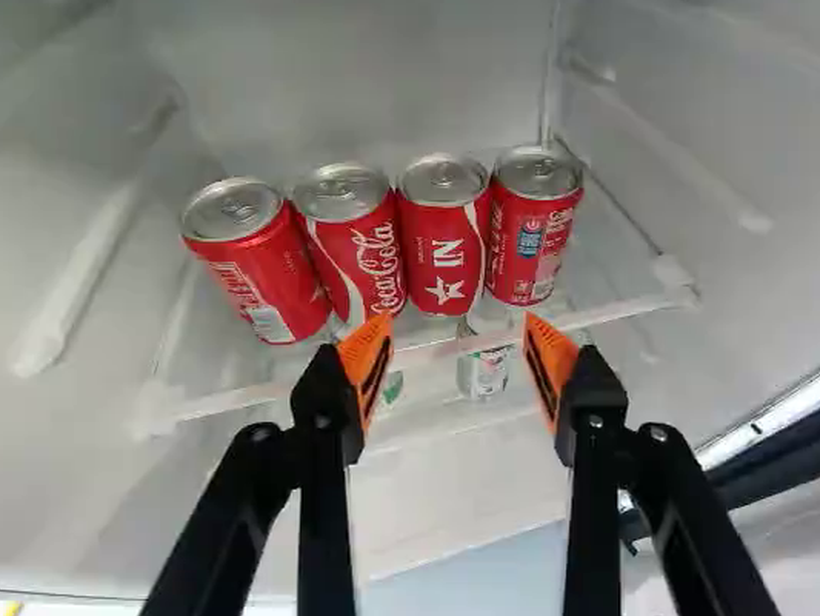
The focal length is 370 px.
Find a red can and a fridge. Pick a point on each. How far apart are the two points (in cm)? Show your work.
Red can: pixel (239, 225), depth: about 19.0 cm
Fridge: pixel (722, 40), depth: about 22.3 cm
Offset in the image plane: about 30.2 cm
Depth offset = 22.3 - 19.0 = 3.3 cm
Total distance = sqrt(offset in the image plane^2 + depth offset^2) = sqrt(30.2^2 + 3.3^2) = 30.4 cm
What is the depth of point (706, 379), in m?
0.297
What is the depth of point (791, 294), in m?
0.217
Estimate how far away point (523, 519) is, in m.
0.504
